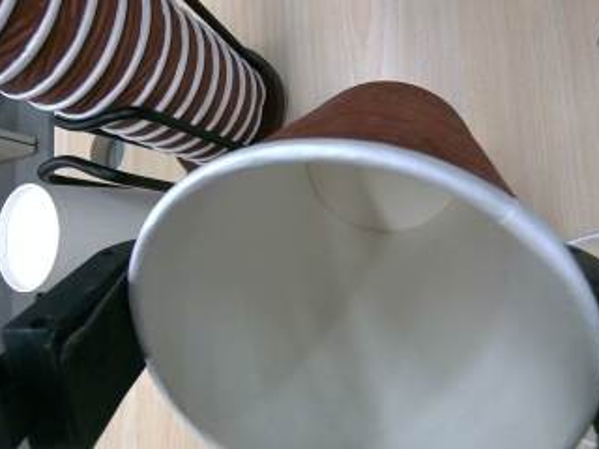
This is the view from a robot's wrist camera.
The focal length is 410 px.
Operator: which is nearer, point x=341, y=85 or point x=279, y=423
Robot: point x=279, y=423
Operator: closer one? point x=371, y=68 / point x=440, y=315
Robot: point x=440, y=315
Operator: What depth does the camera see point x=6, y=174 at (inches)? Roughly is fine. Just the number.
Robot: 63
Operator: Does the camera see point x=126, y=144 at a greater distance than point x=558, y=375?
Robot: yes
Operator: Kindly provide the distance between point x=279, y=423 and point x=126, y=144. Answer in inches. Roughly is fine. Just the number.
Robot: 14
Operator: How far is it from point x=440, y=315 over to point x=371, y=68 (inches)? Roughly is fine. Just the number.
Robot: 9
